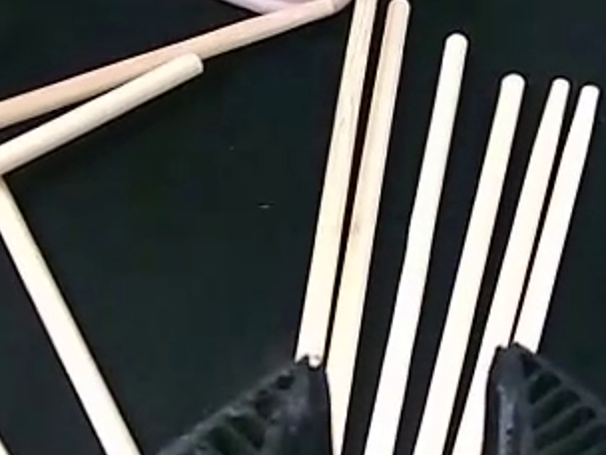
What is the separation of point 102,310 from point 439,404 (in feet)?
0.25

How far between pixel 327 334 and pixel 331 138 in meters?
0.05

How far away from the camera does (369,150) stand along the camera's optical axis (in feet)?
0.73

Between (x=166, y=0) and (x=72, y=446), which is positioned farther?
(x=166, y=0)

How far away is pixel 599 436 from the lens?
0.371 feet

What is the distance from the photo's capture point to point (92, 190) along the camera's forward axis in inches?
8.65

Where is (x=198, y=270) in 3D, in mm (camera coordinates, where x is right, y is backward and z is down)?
(-24, -210, 10)

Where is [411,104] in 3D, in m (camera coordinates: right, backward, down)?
(0.028, -0.232, -0.032)

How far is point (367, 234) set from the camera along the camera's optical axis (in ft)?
0.69

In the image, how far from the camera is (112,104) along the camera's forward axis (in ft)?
0.74

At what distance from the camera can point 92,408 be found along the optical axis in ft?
0.63

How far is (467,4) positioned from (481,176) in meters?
0.06

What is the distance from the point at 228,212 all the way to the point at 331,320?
0.122 ft

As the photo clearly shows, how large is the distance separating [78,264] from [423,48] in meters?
0.10

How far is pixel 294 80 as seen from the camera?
0.775 feet

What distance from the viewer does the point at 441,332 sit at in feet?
0.66

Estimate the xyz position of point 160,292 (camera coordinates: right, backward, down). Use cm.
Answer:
(-3.2, -20.7, 1.5)

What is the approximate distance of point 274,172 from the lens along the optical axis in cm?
22.3

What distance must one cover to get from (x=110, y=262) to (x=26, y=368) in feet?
0.10

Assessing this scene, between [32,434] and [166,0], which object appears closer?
[32,434]
